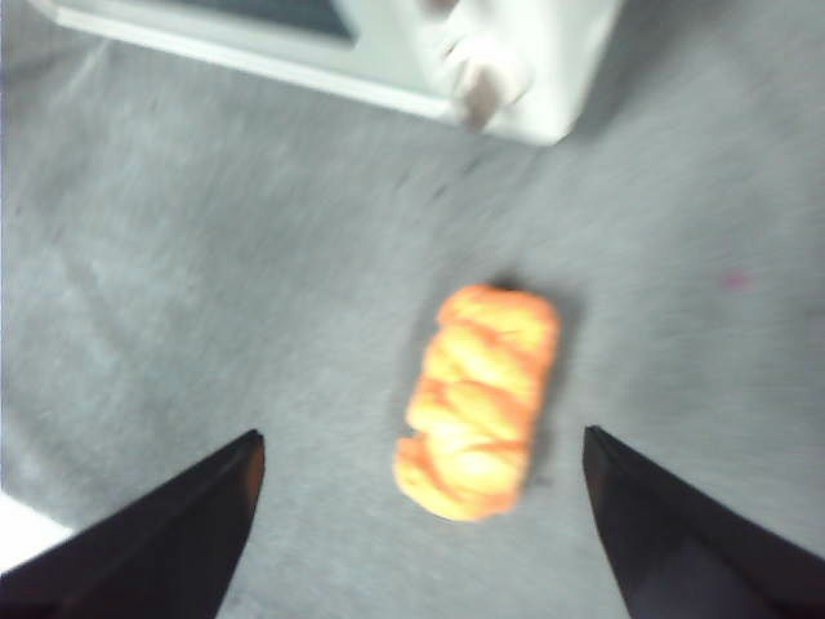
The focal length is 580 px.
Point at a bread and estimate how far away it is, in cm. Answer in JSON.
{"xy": [480, 400], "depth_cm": 26.2}
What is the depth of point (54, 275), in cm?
38.9
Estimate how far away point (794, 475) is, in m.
0.26
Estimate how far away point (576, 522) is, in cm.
27.4
